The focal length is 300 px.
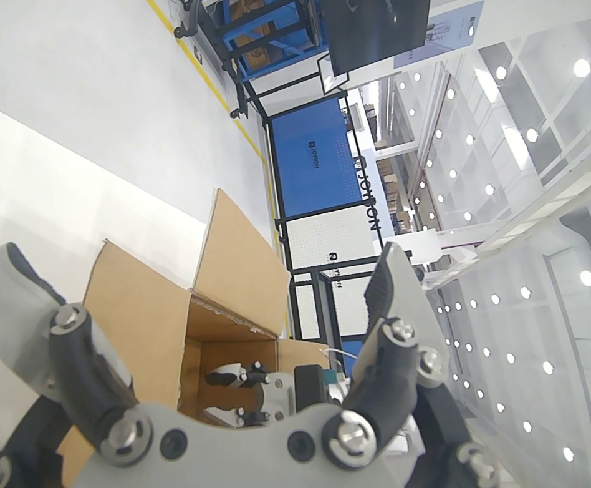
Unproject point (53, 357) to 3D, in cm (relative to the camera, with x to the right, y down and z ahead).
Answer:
(-5.8, 2.8, 6.3)

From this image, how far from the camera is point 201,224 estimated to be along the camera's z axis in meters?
0.645

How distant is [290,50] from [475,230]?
3.667m

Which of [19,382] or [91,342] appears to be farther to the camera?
[19,382]

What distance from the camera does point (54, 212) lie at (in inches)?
11.70

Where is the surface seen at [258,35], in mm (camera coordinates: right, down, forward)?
(-321, -1906, 2618)

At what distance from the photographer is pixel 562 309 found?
4271 mm

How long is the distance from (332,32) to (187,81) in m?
1.232

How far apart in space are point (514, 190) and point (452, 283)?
2.417m

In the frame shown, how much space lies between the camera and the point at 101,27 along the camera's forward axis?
1239 mm

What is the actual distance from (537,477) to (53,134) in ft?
22.458

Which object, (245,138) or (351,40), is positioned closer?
(351,40)

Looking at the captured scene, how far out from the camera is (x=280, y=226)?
3488 millimetres

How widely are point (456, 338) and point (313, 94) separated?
5160 mm

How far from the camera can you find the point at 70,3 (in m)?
1.060

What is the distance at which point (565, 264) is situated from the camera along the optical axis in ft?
13.860

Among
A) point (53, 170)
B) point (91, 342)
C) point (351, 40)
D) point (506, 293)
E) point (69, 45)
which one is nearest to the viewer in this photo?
point (91, 342)

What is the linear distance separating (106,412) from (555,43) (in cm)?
487.9

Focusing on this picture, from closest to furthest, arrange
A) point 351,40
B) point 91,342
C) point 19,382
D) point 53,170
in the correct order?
point 91,342 → point 19,382 → point 53,170 → point 351,40

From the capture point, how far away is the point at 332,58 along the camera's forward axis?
260.3 cm

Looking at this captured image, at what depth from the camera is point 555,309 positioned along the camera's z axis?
4365mm

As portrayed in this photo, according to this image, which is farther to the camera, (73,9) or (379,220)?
(379,220)

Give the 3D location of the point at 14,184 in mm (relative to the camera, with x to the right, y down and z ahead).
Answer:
(-289, -61, 254)
